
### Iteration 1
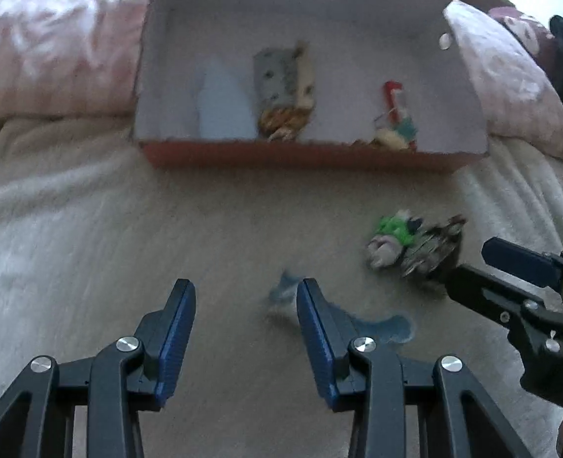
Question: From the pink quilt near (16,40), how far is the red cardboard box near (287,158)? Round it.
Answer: 28 cm

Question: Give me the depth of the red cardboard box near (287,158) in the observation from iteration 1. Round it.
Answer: 20 cm

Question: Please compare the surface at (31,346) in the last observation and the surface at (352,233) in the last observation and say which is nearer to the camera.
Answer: the surface at (31,346) in the last observation


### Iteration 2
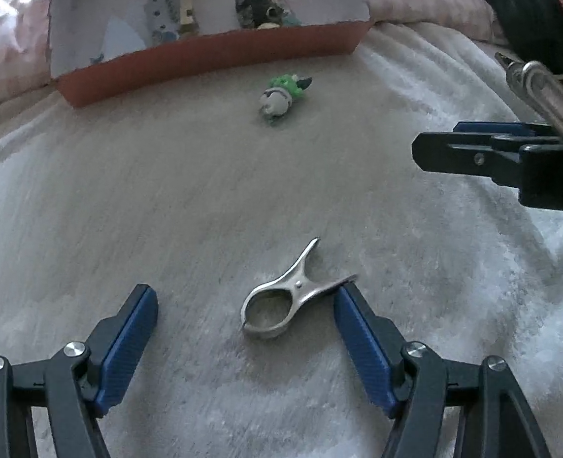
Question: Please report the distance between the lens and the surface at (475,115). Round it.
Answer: 23 cm

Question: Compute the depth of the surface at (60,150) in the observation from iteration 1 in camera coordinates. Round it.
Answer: 19 cm

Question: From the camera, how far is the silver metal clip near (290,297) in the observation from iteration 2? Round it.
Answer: 12 cm

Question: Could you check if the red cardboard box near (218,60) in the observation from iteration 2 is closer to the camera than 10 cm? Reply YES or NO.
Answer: NO

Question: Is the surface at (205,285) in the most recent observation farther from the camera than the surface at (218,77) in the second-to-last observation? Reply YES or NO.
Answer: NO

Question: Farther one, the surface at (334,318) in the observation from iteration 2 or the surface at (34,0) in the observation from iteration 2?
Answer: the surface at (34,0) in the observation from iteration 2

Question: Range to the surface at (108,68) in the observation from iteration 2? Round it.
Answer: 17 cm

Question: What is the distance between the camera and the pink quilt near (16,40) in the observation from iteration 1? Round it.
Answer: 15 cm

